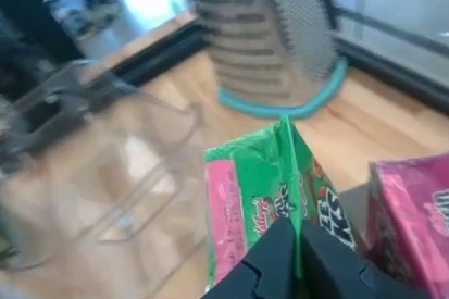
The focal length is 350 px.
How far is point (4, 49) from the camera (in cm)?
44.9
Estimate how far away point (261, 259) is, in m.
0.08
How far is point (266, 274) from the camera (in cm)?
6.9
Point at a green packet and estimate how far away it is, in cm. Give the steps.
Location: (267, 182)
Endpoints: (210, 232), (329, 181)
Apparent size = sqrt((329 - 210)^2 + (232 - 181)^2) = 129 px
Actual size ≈ 4.7 cm
Distance from the camera = focal length * actual size / apparent size = 350 * 4.7 / 129 = 12.8 cm
